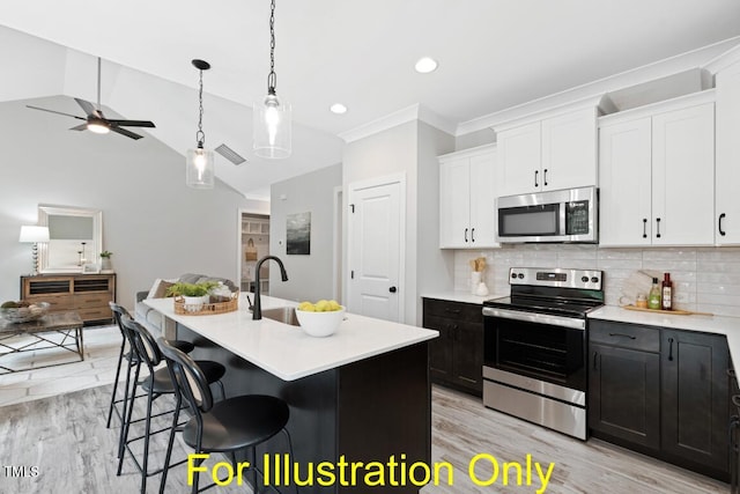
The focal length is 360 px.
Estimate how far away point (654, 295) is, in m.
2.570
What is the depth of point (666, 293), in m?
2.518
